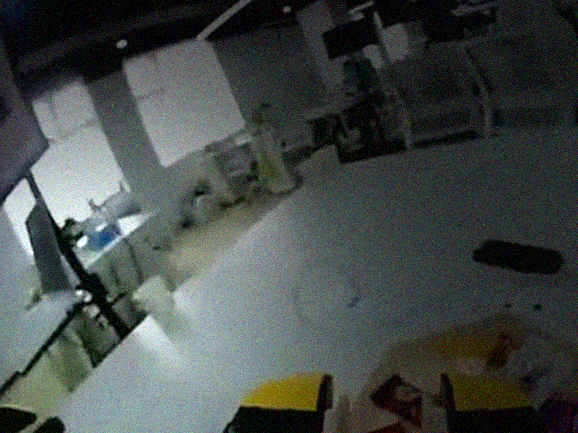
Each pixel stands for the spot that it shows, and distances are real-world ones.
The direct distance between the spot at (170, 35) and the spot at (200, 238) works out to 3.10 m.
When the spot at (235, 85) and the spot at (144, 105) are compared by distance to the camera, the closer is the spot at (144, 105).
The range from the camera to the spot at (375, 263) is 0.50 m.
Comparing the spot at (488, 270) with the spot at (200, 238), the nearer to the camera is the spot at (488, 270).
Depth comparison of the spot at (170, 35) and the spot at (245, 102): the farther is the spot at (245, 102).
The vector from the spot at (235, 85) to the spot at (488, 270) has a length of 5.56 m.
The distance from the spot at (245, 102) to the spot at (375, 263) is 5.37 m.
